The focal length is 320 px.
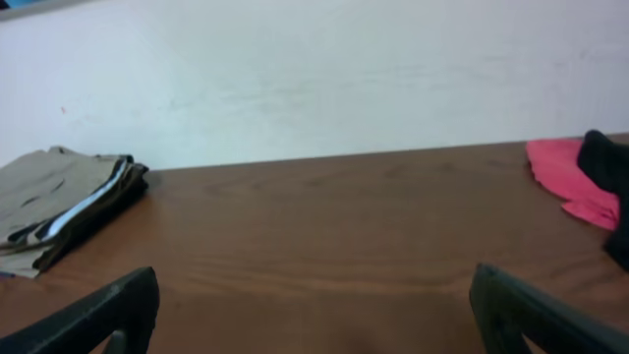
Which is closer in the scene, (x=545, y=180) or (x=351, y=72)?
(x=545, y=180)

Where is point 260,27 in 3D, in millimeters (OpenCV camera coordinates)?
(-85, -250, 535)

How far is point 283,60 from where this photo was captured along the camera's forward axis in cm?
55.3

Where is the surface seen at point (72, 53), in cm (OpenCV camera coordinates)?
(-47.3, -24.1, 62.3)

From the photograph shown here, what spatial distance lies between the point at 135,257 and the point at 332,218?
0.29 meters

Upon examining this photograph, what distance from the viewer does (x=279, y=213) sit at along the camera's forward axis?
0.49m

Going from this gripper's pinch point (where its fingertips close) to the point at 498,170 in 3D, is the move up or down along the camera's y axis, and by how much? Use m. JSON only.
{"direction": "up", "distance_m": 0.043}

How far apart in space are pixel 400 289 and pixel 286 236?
16.9 cm

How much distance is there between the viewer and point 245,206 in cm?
52.5

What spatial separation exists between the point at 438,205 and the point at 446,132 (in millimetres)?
184

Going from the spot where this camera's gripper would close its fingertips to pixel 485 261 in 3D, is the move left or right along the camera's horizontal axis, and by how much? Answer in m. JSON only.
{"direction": "right", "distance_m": 0.187}

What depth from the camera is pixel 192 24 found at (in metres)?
0.55

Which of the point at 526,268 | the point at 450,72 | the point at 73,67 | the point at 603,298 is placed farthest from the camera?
the point at 73,67

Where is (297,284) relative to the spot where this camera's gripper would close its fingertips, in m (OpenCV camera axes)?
(-0.016, 0.088, 0.263)

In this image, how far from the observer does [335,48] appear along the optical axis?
1.736 feet

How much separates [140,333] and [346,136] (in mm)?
537

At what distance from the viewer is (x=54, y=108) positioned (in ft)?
2.28

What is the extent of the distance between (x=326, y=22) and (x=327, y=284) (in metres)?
0.40

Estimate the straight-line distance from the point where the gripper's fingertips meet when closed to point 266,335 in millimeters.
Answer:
248

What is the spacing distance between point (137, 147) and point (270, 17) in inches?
16.28

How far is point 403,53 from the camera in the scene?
20.35 inches

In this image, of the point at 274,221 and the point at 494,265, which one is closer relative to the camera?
the point at 494,265

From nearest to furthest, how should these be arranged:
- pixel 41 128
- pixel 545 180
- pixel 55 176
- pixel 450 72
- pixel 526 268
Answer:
pixel 526 268, pixel 545 180, pixel 450 72, pixel 55 176, pixel 41 128

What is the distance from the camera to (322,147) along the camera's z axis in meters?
0.62

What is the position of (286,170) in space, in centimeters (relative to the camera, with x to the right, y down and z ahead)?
(-4.8, -1.0, 61.3)

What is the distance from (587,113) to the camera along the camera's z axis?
51.8 cm

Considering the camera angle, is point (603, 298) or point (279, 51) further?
point (279, 51)
